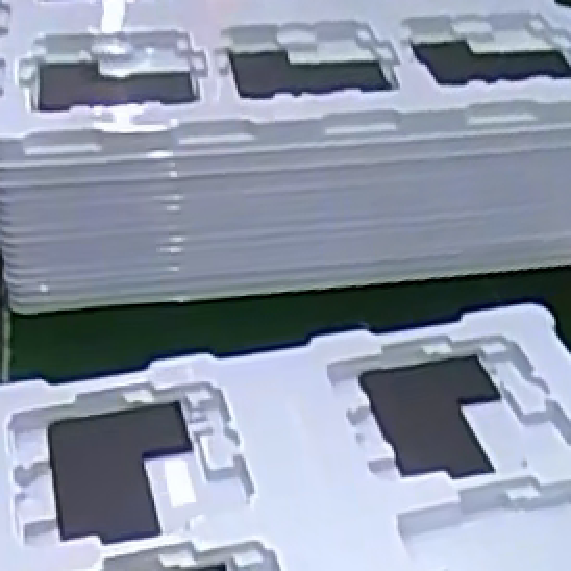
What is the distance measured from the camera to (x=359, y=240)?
60.0 centimetres

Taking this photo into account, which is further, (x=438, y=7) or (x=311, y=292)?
(x=438, y=7)

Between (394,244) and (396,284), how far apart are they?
0.028 m

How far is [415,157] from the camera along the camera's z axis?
0.575m

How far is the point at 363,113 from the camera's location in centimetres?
57.0

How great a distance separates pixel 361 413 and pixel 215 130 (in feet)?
0.482

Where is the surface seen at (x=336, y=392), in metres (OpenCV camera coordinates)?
(0.023, 0.048, 0.534)

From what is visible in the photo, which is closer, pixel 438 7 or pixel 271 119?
pixel 271 119

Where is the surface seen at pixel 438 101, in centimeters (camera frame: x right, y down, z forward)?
(7.4, -8.9, 57.9)

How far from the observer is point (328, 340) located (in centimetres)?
54.8

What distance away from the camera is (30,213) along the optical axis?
1.865 feet

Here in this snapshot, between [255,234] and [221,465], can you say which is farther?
[255,234]

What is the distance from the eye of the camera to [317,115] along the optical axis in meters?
0.571

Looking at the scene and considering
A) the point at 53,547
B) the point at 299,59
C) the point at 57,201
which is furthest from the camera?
the point at 299,59

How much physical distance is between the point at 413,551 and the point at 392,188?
19.6 centimetres

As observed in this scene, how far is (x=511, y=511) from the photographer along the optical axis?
18.72 inches

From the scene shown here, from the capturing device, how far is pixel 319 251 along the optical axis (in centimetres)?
60.1

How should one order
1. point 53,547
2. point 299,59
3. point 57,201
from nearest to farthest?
point 53,547 → point 57,201 → point 299,59

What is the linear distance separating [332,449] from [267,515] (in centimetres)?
4.7

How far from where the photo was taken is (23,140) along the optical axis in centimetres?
54.1

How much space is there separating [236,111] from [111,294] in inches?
4.47

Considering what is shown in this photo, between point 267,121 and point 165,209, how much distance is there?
64 millimetres

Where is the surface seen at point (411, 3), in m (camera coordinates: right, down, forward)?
(0.073, -0.162, 0.690)
